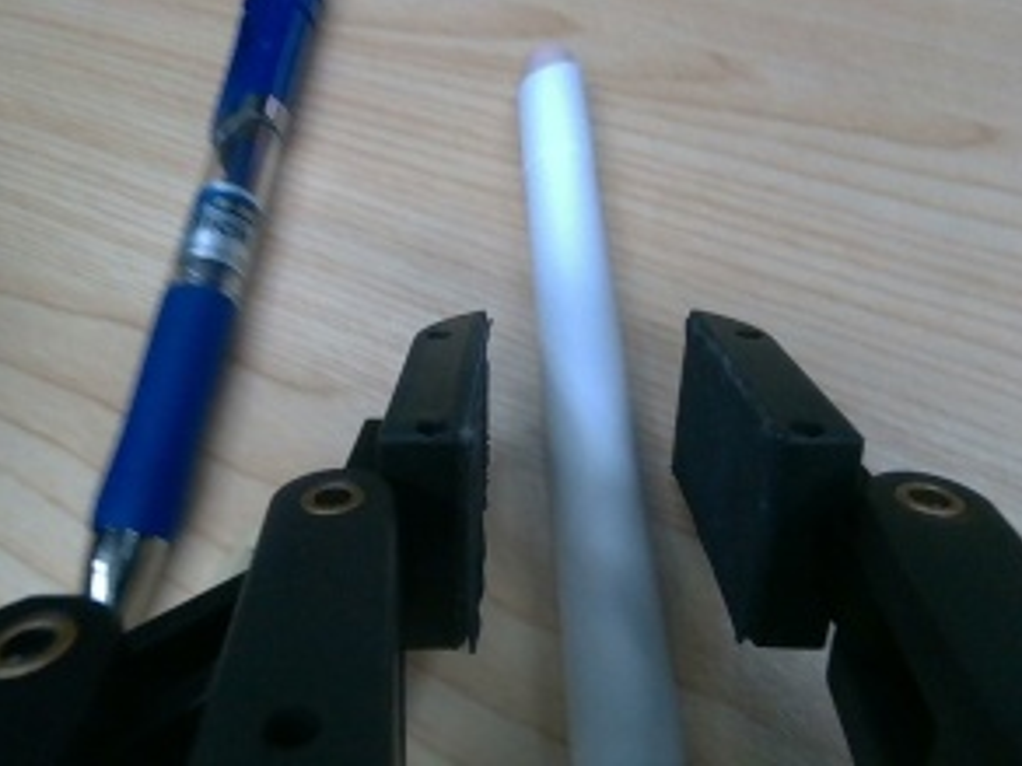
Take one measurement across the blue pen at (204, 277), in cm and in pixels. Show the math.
True size ≈ 1.1 cm
Opposite edges: (176, 269), (243, 289)
Apparent size = √((243 - 176)² + (289 - 269)²) = 70 px
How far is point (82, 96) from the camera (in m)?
0.157
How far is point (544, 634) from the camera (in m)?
0.098
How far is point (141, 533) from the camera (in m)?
0.101
